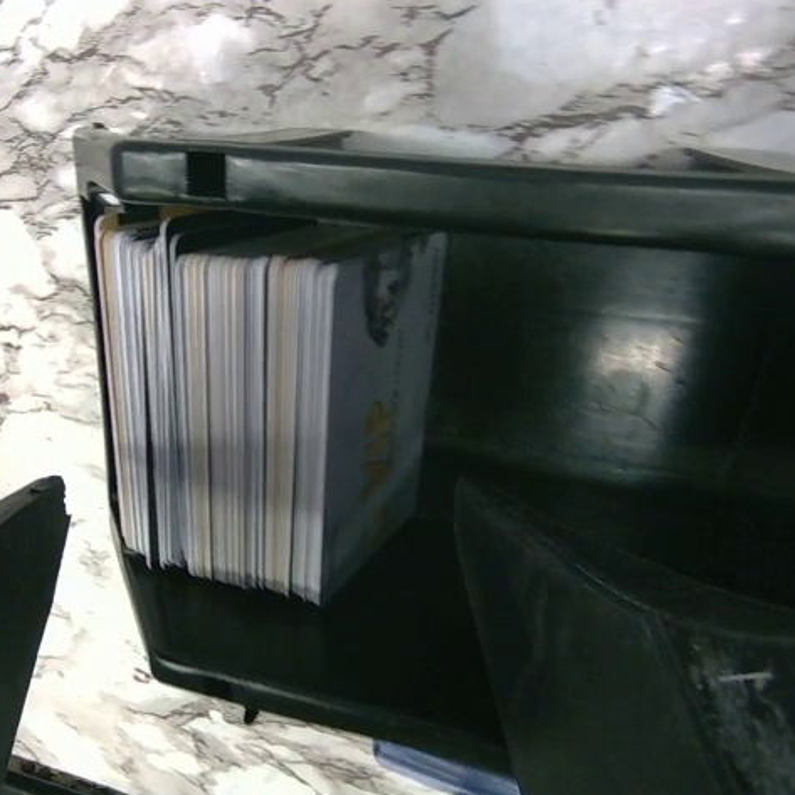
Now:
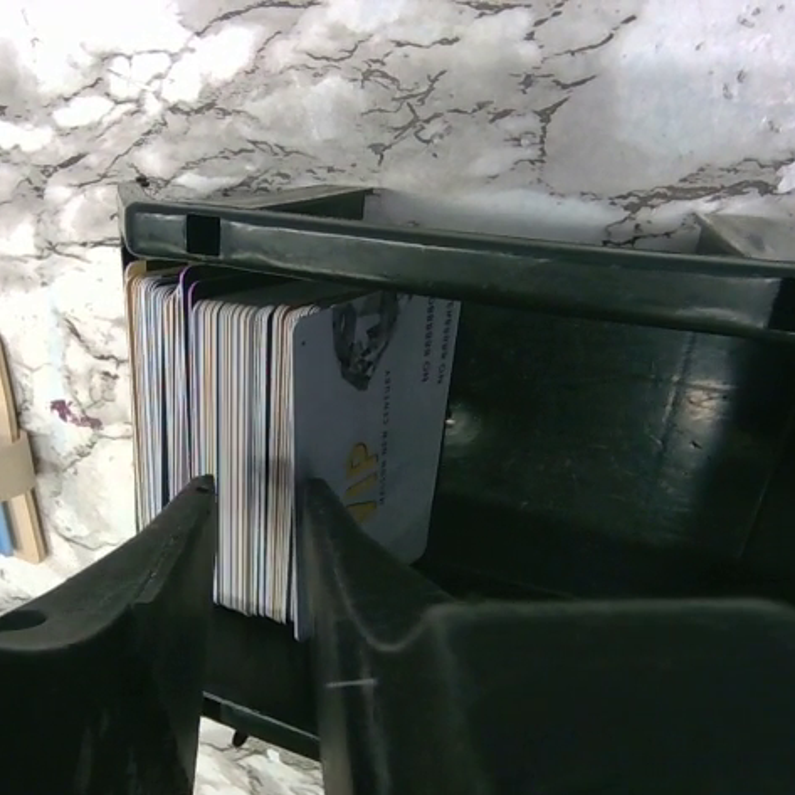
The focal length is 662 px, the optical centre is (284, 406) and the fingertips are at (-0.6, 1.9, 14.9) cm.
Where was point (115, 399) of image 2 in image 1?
[20, 371]
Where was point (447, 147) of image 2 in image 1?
[337, 84]
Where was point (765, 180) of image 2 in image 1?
[638, 105]
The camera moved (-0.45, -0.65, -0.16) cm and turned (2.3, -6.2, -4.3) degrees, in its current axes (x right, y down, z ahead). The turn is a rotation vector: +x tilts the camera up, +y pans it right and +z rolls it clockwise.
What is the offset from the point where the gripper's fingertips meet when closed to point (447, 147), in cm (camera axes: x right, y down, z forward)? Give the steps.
In image 1: (337, 84)
Lens distortion: small
Without the rotation = (337, 84) rotated by (-2.3, 6.2, 4.3) degrees = (431, 119)
Parallax in y = 119 - 147 = -28 px
Pixels from centre = 119 - 406 = -287 px
Depth = (focal length · move down - pixels from centre · move ahead) / parallax = (662 · (-0.65) - (-287) · (-0.16)) / (-28) = (-430.3 - 45.92) / (-28) = -476.22 / (-28) = 17.0 cm
Right of the camera = (x - centre x) · depth / focal length = (447 - 284) · 17.0 / 662 = 4.2 cm
Down from the camera = (y - centre y) · depth / focal length = (147 - 406) · 17.0 / 662 = -6.7 cm
Offset = (right, down, depth) - fingertips = (4.2, -6.7, 17.0) - (-0.6, 1.9, 14.9) = (4.8, -8.6, 2.1) cm
Is that point where the fingertips would close? no
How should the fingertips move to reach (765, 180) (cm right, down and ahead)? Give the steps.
In image 1: (638, 105)
Lens distortion: small
Without the rotation = (638, 105) rotated by (-2.3, 6.2, 4.3) degrees = (751, 148)
Parallax in y = 148 - 180 = -32 px
Pixels from centre = 148 - 406 = -258 px
Depth = (focal length · move down - pixels from centre · move ahead) / parallax = (662 · (-0.65) - (-258) · (-0.16)) / (-32) = (-430.3 - 41.28) / (-32) = -471.58 / (-32) = 14.7 cm
Right of the camera ≈ 10.9 cm
Down from the camera ≈ -5.1 cm
Offset = (right, down, depth) - fingertips = (10.9, -5.1, 14.7) - (-0.6, 1.9, 14.9) = (11.5, -7.0, -0.2) cm
Is that point where the fingertips would close? no
